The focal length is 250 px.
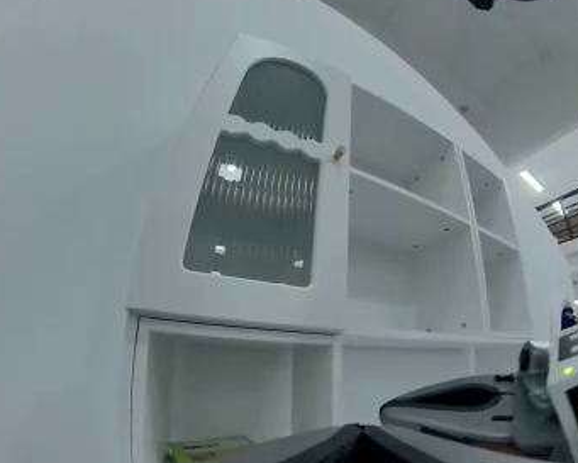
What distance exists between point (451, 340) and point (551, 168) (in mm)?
6391

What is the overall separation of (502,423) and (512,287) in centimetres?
81.6

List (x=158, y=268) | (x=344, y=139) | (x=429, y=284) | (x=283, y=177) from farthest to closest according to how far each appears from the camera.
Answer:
(x=429, y=284) → (x=344, y=139) → (x=283, y=177) → (x=158, y=268)

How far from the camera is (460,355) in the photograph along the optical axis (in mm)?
702

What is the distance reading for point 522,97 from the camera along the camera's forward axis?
3.662m

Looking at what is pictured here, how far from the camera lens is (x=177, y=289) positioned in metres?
0.328

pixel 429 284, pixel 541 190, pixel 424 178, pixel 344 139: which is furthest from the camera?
pixel 541 190

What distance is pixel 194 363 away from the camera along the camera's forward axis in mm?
498

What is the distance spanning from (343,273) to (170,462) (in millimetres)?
449

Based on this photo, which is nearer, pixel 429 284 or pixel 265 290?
pixel 265 290

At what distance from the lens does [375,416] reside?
53.8 centimetres

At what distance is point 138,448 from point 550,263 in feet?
7.986

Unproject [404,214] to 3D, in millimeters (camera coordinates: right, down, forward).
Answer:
(290, -53, 623)

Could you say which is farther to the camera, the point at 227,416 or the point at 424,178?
the point at 424,178

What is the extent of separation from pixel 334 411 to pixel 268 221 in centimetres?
30.6

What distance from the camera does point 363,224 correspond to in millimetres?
693

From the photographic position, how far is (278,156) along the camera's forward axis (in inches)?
18.50

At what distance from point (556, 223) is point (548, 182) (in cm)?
104.8

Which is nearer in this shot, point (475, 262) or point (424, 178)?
point (475, 262)

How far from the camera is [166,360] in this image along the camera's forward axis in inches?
16.32

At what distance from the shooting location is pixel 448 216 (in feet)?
1.948

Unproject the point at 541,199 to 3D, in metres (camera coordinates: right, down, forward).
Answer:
(5.416, -1.104, 4.076)

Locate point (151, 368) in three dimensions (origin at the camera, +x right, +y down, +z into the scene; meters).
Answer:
(-0.196, 0.172, 0.311)
